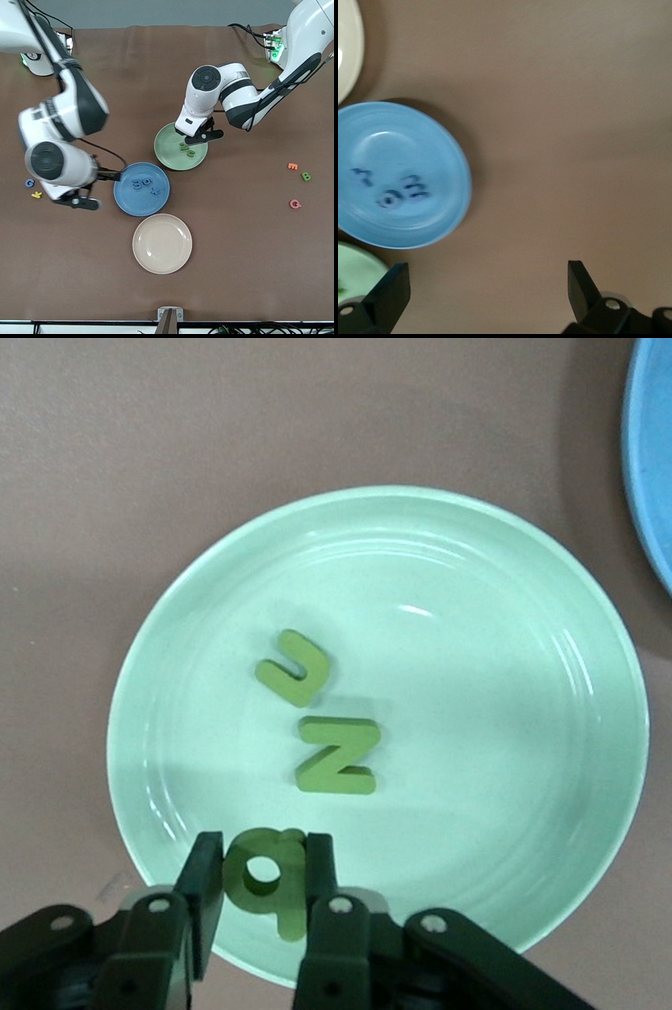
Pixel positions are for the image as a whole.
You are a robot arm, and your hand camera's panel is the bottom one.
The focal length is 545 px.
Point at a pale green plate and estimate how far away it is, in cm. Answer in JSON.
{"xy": [518, 758], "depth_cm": 22.2}
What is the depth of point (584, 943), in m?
0.248
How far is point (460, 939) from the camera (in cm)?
10.5
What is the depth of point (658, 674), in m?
0.219
